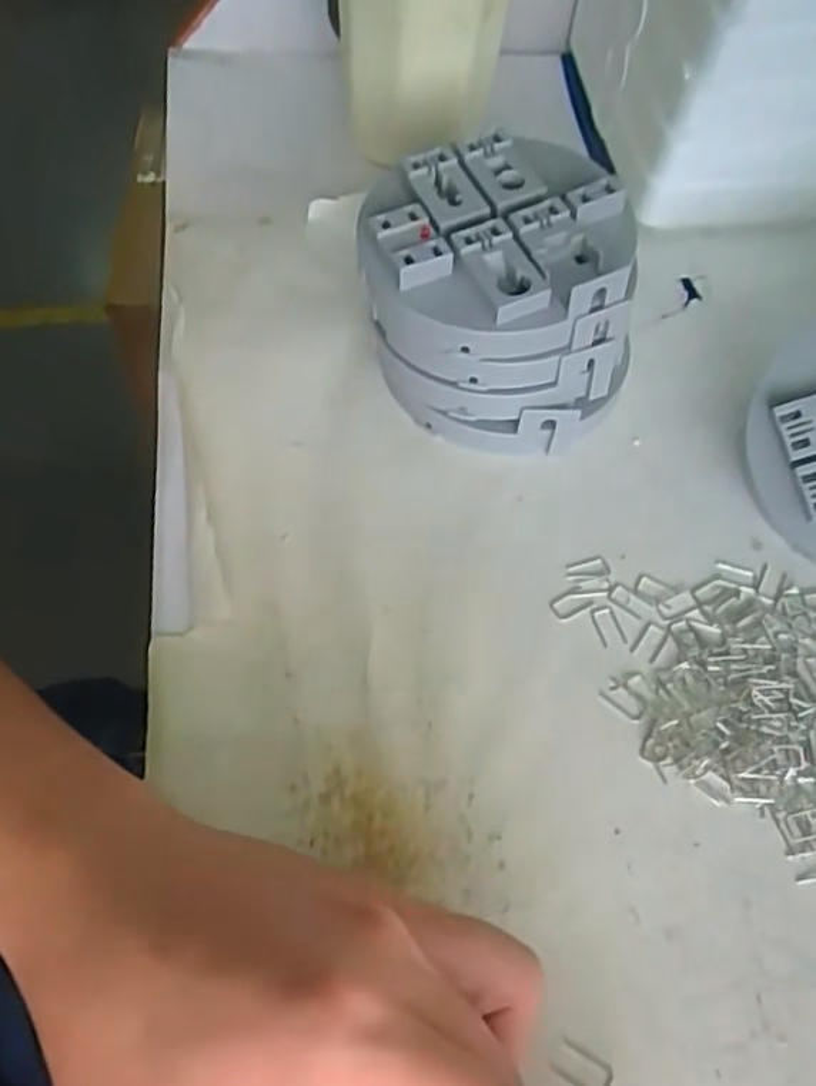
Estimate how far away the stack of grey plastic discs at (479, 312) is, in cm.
34.4
